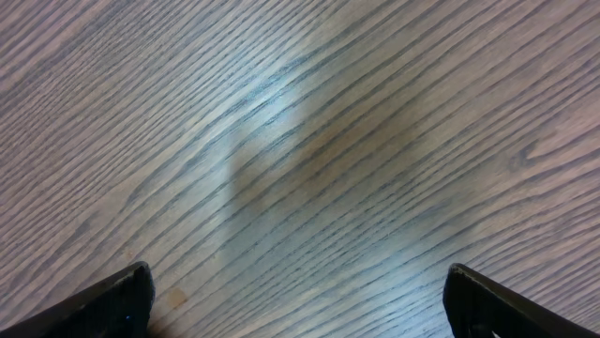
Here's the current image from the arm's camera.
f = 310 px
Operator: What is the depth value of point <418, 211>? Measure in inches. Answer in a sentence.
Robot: The range from the camera to point <418, 211> is 7.2 in.
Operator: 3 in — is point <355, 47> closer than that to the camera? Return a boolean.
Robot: false
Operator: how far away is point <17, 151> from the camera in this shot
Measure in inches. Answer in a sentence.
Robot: The z-distance from the camera to point <17, 151> is 7.4 in.
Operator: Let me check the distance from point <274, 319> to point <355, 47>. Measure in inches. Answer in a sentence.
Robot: A string stretched from point <274, 319> to point <355, 47> would measure 7.0 in.
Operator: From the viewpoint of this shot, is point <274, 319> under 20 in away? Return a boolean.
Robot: true
